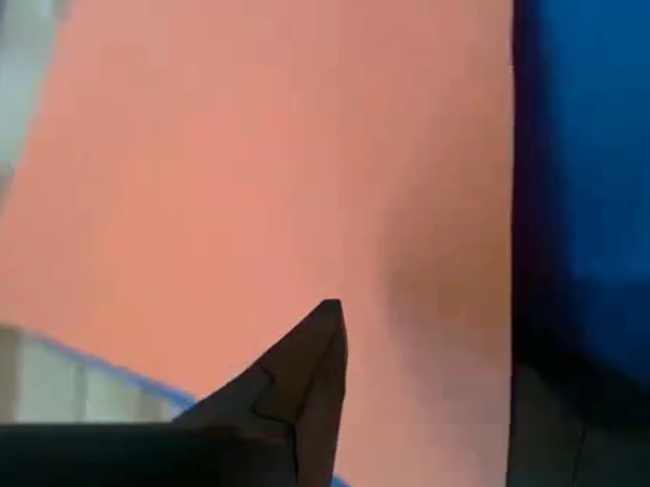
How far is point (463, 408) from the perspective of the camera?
0.151 metres

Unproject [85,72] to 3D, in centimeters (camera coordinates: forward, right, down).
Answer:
(26.3, -12.5, -9.0)

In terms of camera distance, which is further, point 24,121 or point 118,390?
point 24,121

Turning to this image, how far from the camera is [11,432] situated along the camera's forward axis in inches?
1.41

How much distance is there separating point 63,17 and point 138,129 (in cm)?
10.8

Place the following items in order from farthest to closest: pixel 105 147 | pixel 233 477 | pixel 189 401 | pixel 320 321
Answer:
pixel 105 147, pixel 189 401, pixel 320 321, pixel 233 477

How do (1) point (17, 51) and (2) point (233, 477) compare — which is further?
(1) point (17, 51)

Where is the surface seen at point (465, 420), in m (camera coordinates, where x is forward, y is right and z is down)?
(0.151, 0.045, 0.056)

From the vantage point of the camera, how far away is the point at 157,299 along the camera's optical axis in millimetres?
220

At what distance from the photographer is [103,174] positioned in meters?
0.248

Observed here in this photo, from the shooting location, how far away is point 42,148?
266 mm

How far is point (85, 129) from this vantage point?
0.256 metres

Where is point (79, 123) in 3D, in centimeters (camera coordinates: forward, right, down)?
(25.8, -12.5, -6.2)

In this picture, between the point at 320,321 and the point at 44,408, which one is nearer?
the point at 320,321

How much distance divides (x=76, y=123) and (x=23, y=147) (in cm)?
4.4

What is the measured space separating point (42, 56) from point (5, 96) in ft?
0.109

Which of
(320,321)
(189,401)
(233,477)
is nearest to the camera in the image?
(233,477)

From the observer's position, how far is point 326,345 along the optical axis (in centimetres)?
7.9

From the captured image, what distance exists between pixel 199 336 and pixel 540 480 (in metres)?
0.160

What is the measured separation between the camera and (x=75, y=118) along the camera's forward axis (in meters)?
0.260

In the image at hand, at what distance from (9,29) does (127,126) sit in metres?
0.138

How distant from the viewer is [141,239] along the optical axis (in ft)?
0.763
